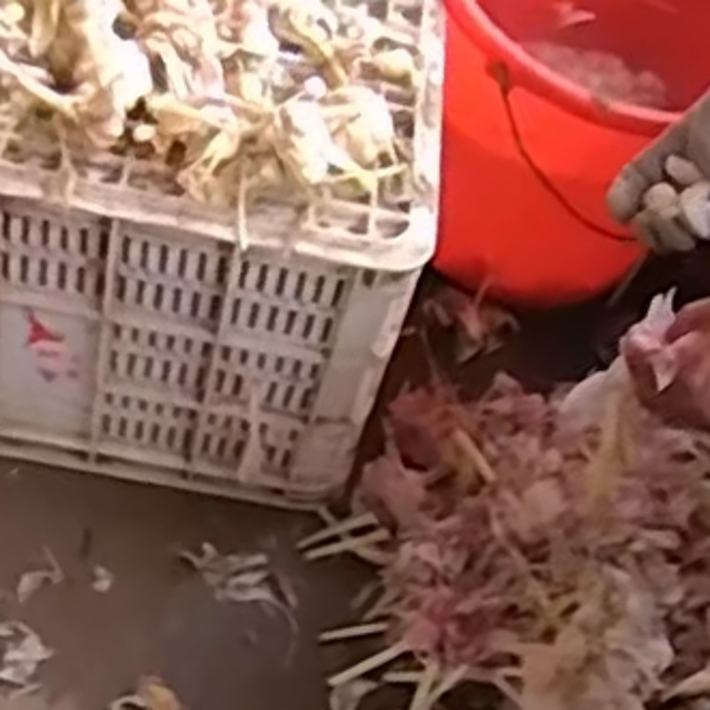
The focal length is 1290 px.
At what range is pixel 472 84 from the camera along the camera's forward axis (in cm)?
106.1

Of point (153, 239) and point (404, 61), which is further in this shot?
point (404, 61)

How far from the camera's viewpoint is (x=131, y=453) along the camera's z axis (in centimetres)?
104.8

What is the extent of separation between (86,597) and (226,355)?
0.726 ft

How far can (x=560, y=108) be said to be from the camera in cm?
105.7

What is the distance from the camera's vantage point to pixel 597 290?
118.7 cm

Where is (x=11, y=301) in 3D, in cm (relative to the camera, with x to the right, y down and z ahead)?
(-25.1, -3.9, 93.7)

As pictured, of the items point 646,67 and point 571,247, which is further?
point 646,67

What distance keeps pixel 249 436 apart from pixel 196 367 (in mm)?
84

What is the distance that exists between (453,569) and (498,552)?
0.124 ft

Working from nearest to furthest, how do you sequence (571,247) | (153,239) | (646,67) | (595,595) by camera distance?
1. (153,239)
2. (595,595)
3. (571,247)
4. (646,67)

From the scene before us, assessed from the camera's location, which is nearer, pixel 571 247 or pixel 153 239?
pixel 153 239

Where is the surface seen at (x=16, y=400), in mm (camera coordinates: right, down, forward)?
(-268, 36, 1008)

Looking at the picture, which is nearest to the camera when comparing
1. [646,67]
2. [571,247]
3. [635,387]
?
[635,387]

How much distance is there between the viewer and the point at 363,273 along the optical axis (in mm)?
884

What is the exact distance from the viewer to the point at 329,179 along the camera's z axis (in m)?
0.90

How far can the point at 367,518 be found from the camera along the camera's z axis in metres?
1.05

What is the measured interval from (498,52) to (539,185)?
4.69 inches

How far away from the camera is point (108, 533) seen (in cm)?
103.0

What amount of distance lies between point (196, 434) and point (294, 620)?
0.558 ft

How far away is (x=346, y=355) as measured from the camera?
972 millimetres

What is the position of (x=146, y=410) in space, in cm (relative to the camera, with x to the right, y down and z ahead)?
(-16.6, 4.5, 102.1)

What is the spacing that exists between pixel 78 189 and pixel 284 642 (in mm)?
382
